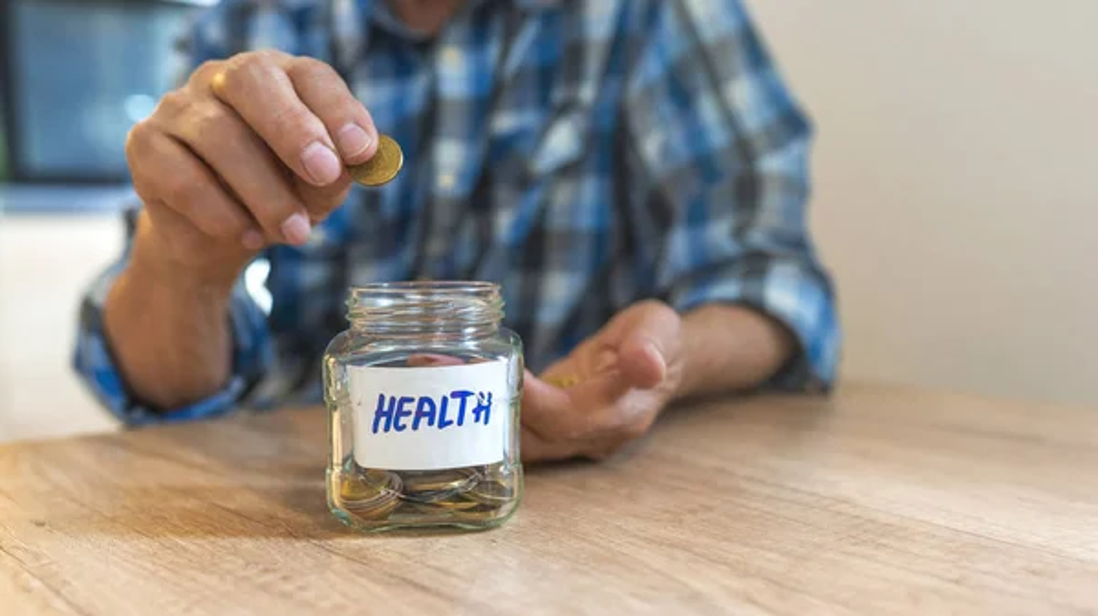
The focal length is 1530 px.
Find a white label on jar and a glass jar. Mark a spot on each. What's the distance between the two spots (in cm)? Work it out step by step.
White label on jar: at (430, 415), depth ≈ 65.9 cm
Glass jar: at (423, 408), depth ≈ 65.9 cm
Difference in the image plane ≈ 0.4 cm
Depth difference = 65.9 - 65.9 = 0.0 cm
Distance = √(difference in the image plane² + depth difference²) = √(0.4² + 0.0²) = 0.4 cm
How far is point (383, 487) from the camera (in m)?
0.678
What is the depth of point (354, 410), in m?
0.673
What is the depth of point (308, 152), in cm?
71.0
